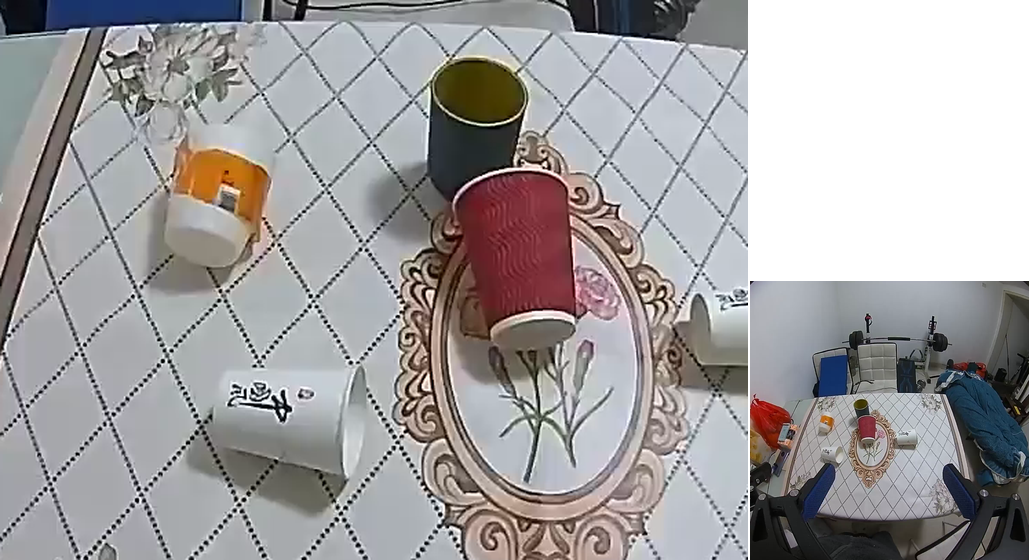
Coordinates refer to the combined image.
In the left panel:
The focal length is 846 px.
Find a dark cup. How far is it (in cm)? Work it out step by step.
Pixel: (475, 126)
Endpoints: (429, 126), (522, 128)
Size in the image = √((522 − 429)² + (128 − 126)²) = 93 px
Actual size ≈ 6.8 cm
Distance from the camera = focal length × actual size ÷ size in the image = 846 × 6.8 ÷ 93 = 61.9 cm
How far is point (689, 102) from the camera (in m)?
0.72
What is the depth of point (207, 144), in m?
0.63
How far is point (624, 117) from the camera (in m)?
0.71
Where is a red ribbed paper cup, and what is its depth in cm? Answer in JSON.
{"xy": [512, 257], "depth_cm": 57.0}
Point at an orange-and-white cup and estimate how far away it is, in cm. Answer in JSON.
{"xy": [217, 201], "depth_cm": 61.3}
